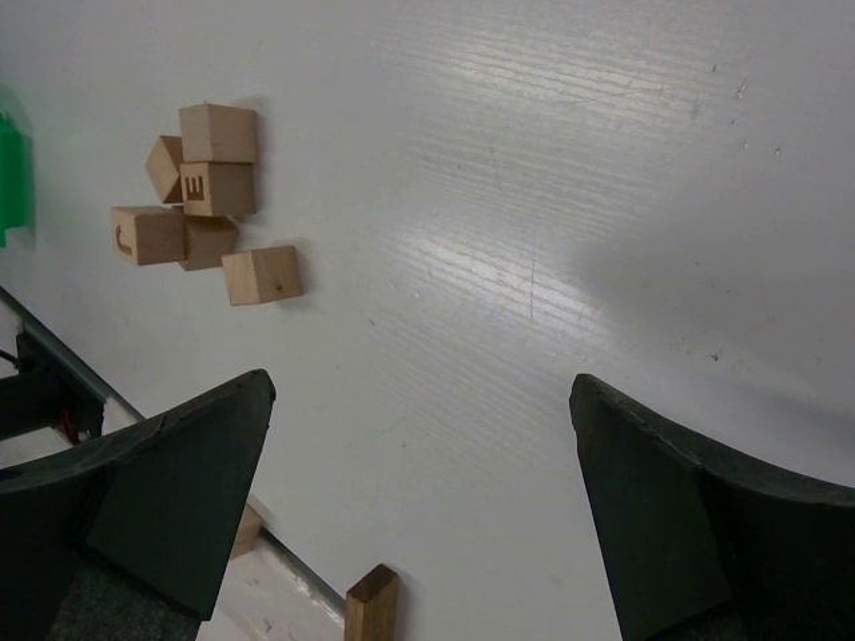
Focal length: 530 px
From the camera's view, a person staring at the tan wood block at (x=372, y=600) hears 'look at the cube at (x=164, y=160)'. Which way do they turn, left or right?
left

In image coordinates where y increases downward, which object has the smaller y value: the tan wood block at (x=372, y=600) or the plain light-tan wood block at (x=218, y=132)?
the plain light-tan wood block

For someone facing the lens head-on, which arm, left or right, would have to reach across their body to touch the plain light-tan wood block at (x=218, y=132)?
left

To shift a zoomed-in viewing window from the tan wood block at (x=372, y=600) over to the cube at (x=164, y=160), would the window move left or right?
left

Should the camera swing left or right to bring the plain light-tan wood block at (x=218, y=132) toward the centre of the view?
left

